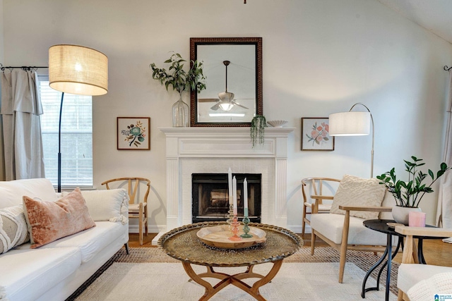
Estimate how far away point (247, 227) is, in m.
1.686
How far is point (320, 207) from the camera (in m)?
3.020
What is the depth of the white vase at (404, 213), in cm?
173.0
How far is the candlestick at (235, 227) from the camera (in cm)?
167.1
